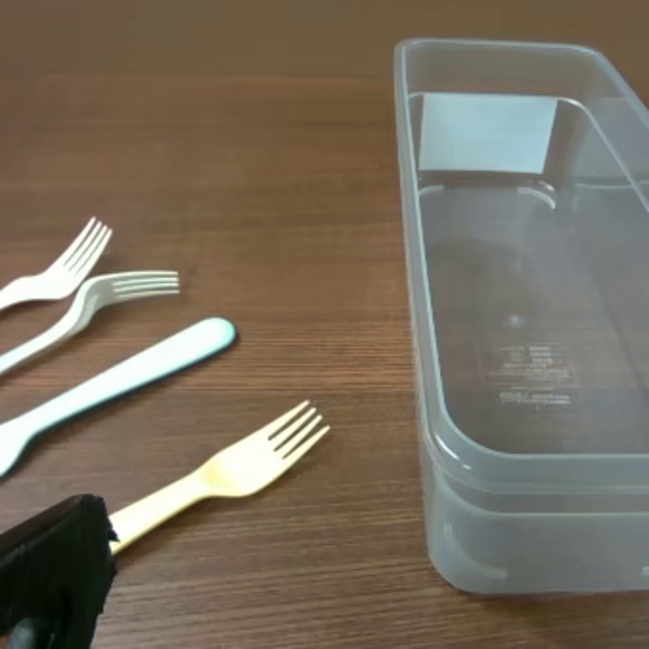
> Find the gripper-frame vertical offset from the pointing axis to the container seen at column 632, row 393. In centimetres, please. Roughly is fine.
Down: 10 centimetres
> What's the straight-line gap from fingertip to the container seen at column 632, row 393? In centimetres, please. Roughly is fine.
Approx. 24 centimetres
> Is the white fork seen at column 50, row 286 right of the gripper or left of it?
Left
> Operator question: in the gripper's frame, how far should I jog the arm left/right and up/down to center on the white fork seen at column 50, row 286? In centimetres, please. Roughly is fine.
Left: 20 centimetres and down: 7 centimetres
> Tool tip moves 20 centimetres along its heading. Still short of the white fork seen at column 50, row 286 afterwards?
Yes
